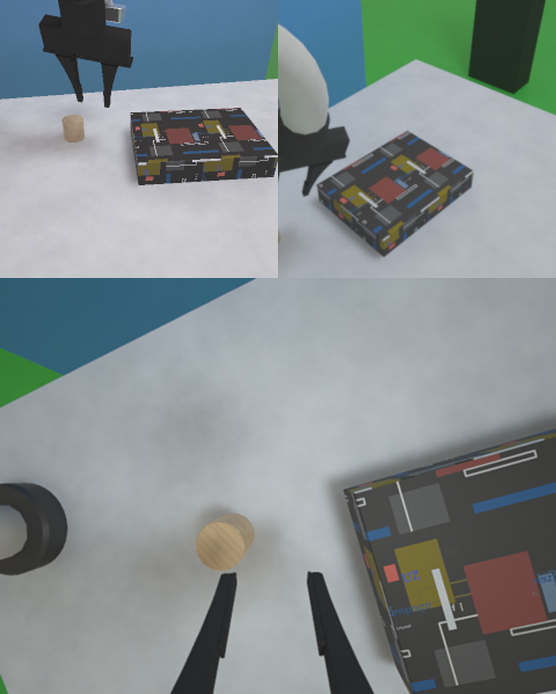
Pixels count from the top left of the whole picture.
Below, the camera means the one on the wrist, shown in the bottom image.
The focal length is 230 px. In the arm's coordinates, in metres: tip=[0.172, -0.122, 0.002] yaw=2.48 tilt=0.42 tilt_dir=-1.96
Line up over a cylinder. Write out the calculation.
Cylinder: at (224, 542)
Going straight down, the gripper lands at: (282, 539)
Gap right in the picture ≈ -0.042 m
Gap up in the picture ≈ 0.008 m
Picture right, in the arm's axes = (cos(yaw), sin(yaw)) = (cos(2.48), sin(2.48)) = (-0.789, 0.614)
Picture up, in the arm's axes = (-sin(yaw), cos(yaw)) = (-0.614, -0.789)
Move = gap right × picture right + gap up × picture up = -0.042 × (-0.789, 0.614) + 0.008 × (-0.614, -0.789) = (0.028, -0.032) m
Target = tip + move = (0.172, -0.122) + (0.028, -0.032) = (0.200, -0.154) m
Length of the move = √(0.028² + (-0.032)²) = 0.043 m
Lined up before the move (within 0.02 m)? 0.043 ≥ 0.02, so no
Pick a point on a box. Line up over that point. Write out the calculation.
Box: at (466, 569)
Going straight down, the gripper lands at: (282, 539)
Gap right in the picture ≈ 0.129 m
Gap up in the picture ≈ -0.005 m
Picture right, in the arm's axes = (cos(yaw), sin(yaw)) = (cos(2.48), sin(2.48)) = (-0.789, 0.614)
Picture up, in the arm's axes = (-sin(yaw), cos(yaw)) = (-0.614, -0.789)
Move = gap right × picture right + gap up × picture up = 0.129 × (-0.789, 0.614) + (-0.005) × (-0.614, -0.789) = (-0.099, 0.083) m
Target = tip + move = (0.172, -0.122) + (-0.099, 0.083) = (0.073, -0.039) m
Length of the move = √((-0.099)² + 0.083²) = 0.129 m
Lined up before the move (within 0.02 m)? 0.129 ≥ 0.02, so no
